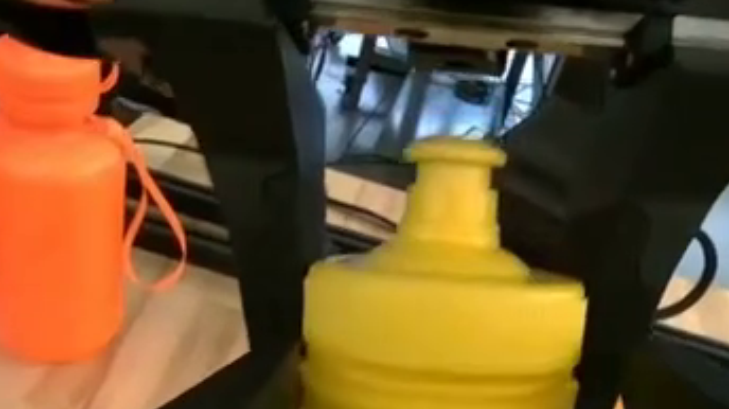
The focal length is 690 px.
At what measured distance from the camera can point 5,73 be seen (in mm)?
328

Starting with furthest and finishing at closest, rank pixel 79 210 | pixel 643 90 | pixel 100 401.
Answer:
pixel 100 401 → pixel 79 210 → pixel 643 90

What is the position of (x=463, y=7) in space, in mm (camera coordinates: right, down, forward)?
(17, -33, 117)

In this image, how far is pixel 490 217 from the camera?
11.1 cm

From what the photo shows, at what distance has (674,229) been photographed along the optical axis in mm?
109

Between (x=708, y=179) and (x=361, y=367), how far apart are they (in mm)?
62

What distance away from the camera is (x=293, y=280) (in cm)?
11.4

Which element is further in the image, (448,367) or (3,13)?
(3,13)

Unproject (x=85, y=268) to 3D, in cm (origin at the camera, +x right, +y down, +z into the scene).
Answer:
(-14.9, 3.5, 37.9)

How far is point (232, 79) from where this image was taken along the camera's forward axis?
0.344 ft

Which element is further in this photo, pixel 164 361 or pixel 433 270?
pixel 164 361

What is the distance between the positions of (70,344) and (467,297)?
0.364 meters

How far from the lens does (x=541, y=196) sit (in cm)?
40.4

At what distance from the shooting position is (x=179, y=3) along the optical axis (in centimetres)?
10.0

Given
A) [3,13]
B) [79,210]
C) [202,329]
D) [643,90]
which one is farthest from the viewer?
[202,329]

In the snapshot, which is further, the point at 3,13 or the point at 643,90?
the point at 3,13

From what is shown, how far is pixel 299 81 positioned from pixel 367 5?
1.8 centimetres

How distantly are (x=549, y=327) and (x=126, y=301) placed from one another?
0.412 meters

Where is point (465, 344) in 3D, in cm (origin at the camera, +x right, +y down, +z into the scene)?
(1.4, 1.9, 9.3)

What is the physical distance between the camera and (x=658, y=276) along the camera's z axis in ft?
0.360

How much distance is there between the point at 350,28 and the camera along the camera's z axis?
12.5cm

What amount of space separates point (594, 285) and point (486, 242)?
20 millimetres
